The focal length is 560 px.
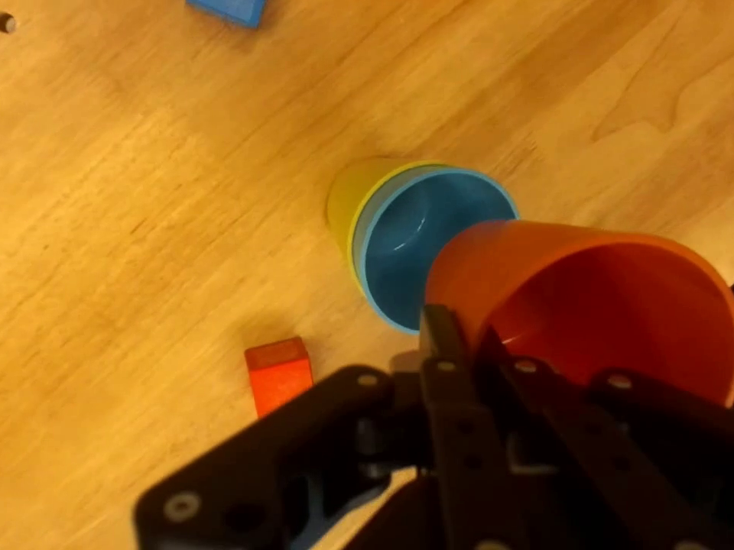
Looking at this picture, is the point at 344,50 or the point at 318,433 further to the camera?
the point at 344,50

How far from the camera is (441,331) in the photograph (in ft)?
0.49

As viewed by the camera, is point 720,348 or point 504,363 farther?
point 720,348

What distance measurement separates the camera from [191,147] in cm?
29.9

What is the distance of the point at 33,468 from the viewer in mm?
334

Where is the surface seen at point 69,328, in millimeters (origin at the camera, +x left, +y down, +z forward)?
(168, 30, 312)

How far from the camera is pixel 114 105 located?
0.923 ft

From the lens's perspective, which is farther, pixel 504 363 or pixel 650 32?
pixel 650 32

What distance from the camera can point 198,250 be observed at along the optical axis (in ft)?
1.05

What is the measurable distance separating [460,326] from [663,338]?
0.244 feet

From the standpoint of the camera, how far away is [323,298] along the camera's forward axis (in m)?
0.35

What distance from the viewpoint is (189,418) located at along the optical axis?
35.4 centimetres

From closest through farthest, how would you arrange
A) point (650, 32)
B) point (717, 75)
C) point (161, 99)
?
point (161, 99) < point (650, 32) < point (717, 75)

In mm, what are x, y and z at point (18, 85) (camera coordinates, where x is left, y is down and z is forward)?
(168, -92, 266)

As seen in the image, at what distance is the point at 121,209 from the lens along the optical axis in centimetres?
29.9

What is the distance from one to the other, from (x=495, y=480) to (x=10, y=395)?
1.060ft

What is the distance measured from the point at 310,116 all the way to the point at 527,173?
14.6 centimetres

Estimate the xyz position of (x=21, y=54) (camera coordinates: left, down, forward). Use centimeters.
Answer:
(16.4, -10.5, 26.3)

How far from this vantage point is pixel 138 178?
0.30 metres

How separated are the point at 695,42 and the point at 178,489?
415 mm

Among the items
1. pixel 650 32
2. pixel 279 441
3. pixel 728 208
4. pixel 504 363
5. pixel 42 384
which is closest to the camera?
pixel 279 441

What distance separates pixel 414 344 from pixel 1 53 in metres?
0.28
